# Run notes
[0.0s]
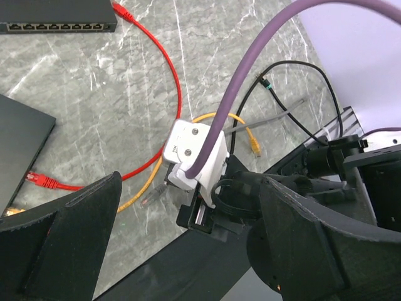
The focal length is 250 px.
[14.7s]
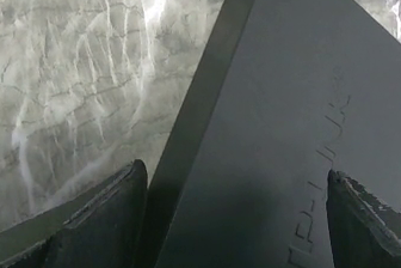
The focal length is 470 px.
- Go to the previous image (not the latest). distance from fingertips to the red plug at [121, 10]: 36.4 centimeters.
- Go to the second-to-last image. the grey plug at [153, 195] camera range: 36.2 centimeters.
